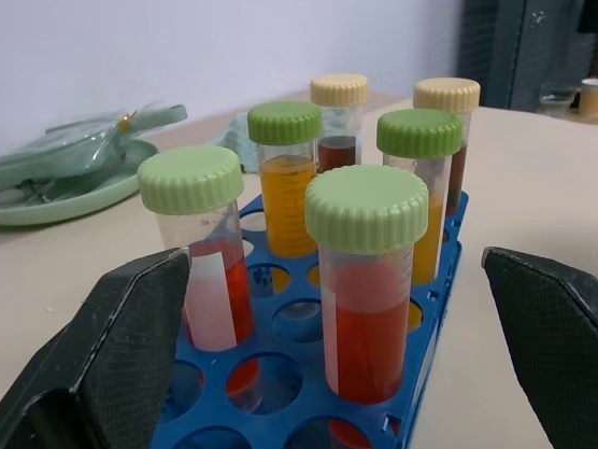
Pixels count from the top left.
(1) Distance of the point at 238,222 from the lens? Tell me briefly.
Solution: 6.3 inches from the camera.
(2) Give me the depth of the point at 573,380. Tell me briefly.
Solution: Roughly 2.7 inches from the viewpoint.
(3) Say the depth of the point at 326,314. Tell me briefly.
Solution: About 5.3 inches from the camera.
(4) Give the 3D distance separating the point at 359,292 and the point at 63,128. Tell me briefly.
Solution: Roughly 18.7 inches.
